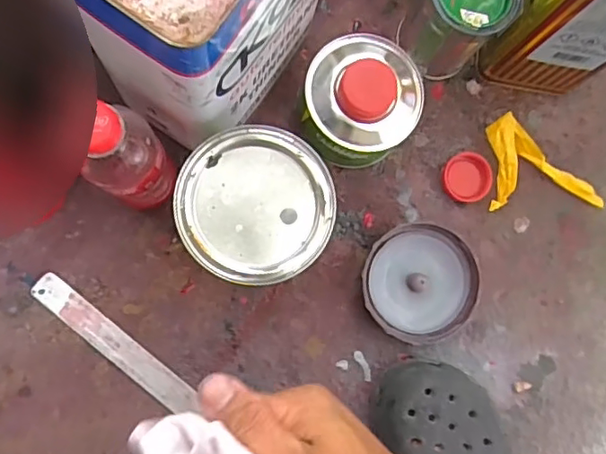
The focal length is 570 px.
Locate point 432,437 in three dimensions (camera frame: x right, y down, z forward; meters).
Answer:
(0.108, 0.176, 0.475)

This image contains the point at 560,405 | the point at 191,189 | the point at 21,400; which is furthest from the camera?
the point at 560,405

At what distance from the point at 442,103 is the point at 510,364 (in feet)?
0.859

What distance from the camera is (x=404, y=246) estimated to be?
525 mm

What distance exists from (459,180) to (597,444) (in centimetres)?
28.2

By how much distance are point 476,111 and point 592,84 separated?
13.5 cm

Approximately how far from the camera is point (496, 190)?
0.555 m

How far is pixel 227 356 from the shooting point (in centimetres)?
51.2

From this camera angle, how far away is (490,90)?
577 millimetres

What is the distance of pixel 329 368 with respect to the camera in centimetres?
52.3

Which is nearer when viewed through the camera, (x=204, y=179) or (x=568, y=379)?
(x=204, y=179)

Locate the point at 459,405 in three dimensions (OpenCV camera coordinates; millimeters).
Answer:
(133, 153, 485)

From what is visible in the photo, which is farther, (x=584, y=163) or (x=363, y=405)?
(x=584, y=163)

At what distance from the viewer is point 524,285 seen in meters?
0.550

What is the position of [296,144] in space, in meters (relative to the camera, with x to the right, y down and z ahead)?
(-0.004, -0.058, 0.406)

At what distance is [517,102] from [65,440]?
0.522 meters

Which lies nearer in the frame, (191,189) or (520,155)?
(191,189)

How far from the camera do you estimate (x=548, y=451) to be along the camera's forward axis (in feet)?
1.734

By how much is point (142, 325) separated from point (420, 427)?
0.254 meters

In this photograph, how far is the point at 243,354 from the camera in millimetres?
513

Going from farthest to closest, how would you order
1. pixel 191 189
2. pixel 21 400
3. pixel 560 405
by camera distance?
1. pixel 560 405
2. pixel 21 400
3. pixel 191 189

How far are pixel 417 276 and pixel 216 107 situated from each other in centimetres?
23.9

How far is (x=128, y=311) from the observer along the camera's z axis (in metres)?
0.504
